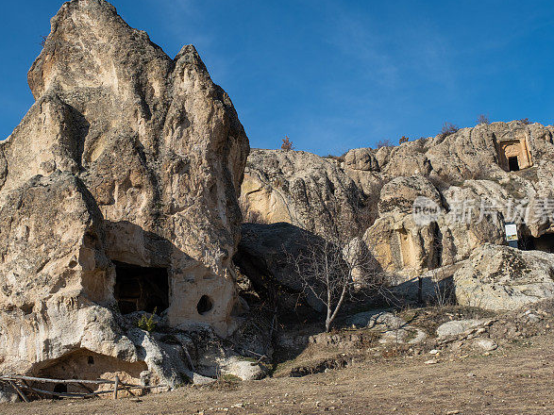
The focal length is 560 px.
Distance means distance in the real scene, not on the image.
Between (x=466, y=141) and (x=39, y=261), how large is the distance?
99.5 feet

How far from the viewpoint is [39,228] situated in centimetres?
1007

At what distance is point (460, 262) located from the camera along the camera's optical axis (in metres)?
20.8

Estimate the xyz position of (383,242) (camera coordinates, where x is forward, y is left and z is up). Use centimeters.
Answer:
(2211, -412, -137)

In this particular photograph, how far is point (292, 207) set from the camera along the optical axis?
3043cm

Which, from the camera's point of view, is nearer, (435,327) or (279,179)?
(435,327)

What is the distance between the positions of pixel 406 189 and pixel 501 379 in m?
15.4

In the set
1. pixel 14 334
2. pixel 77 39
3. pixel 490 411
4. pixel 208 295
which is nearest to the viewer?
pixel 490 411

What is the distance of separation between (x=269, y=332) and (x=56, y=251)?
6.00 metres

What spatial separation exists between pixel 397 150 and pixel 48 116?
30.3 m

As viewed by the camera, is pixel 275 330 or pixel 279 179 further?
pixel 279 179

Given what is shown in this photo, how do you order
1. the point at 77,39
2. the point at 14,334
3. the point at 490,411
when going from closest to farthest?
the point at 490,411
the point at 14,334
the point at 77,39

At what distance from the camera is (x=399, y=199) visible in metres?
23.2

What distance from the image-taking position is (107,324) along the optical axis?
956 centimetres

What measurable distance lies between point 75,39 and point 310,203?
717 inches

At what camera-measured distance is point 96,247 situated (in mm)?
10242

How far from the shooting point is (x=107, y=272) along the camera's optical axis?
1037cm

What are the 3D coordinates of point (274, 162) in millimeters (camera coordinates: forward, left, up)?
(34689, 187, 2753)

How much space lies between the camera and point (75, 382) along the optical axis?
9791 mm

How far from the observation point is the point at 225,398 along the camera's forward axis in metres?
8.50

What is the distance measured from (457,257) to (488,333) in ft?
31.6

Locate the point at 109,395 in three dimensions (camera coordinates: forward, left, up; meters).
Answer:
(9.49, 2.86, -3.23)

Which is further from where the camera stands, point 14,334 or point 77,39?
point 77,39
